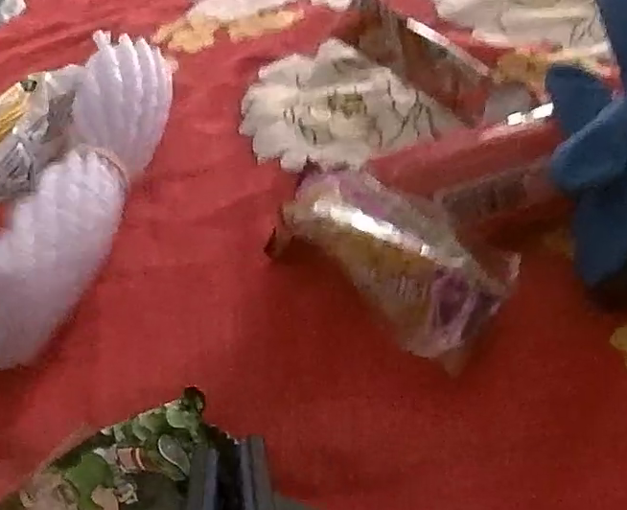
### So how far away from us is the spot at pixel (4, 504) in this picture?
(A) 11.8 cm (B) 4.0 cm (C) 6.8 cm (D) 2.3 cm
A

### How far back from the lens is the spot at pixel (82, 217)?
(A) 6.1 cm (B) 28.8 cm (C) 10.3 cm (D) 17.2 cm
D

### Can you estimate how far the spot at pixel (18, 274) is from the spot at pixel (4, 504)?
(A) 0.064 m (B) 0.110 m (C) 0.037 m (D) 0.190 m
A

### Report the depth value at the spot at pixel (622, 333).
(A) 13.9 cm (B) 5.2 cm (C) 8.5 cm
A

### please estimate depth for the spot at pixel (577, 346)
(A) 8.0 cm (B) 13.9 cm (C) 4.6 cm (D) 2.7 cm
B

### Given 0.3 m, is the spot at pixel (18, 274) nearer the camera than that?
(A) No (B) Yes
B

